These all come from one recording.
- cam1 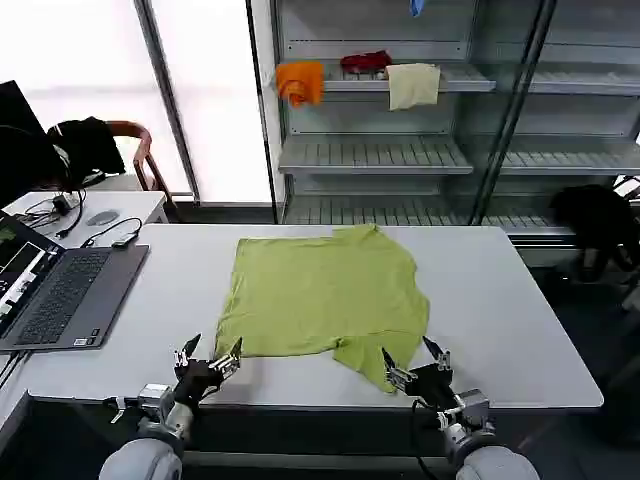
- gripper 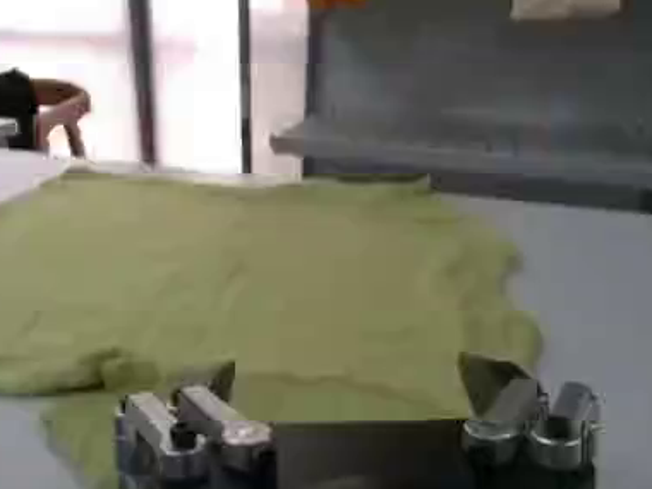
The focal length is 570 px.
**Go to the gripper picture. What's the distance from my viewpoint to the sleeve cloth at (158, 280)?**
0.44 metres.

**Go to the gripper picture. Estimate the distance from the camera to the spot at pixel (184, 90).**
1.98 metres.

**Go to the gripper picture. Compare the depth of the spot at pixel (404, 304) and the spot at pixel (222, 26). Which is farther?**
The spot at pixel (222, 26).

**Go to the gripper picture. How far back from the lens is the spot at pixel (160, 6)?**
1.91 metres.

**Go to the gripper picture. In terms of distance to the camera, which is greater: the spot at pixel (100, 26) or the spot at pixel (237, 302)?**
The spot at pixel (100, 26).

